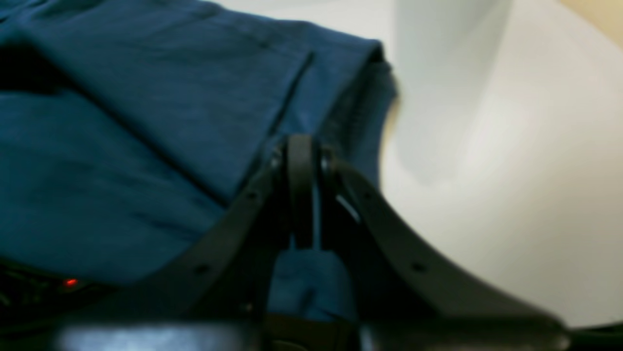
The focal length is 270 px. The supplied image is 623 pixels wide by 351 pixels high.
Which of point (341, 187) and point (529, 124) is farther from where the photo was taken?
point (529, 124)

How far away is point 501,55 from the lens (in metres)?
0.256

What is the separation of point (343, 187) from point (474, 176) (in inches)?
6.64

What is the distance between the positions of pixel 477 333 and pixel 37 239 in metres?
0.194

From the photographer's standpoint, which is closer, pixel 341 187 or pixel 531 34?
pixel 341 187

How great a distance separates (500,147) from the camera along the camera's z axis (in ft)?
0.729

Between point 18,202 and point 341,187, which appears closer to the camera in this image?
point 341,187

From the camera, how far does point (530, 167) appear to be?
222 mm

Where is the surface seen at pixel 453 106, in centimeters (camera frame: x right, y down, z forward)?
(12.1, -5.9, 22.7)

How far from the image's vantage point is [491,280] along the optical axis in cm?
18.6

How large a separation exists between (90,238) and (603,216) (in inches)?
14.62

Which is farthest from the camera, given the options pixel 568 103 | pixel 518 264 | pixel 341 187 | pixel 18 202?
pixel 568 103

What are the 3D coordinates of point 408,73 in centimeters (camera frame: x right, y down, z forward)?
(8.3, -8.8, 22.9)

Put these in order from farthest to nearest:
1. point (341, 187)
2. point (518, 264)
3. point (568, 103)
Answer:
1. point (568, 103)
2. point (518, 264)
3. point (341, 187)

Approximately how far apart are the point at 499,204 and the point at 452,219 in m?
0.044

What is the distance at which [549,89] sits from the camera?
0.253 meters

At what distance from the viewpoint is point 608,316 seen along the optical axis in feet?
0.636

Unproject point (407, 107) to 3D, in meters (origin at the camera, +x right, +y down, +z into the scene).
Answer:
(0.078, -0.055, 0.218)

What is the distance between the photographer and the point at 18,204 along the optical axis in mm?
140

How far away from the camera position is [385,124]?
0.690 feet

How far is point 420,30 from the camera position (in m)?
0.247

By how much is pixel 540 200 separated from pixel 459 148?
0.078 m

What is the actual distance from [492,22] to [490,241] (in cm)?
22.2
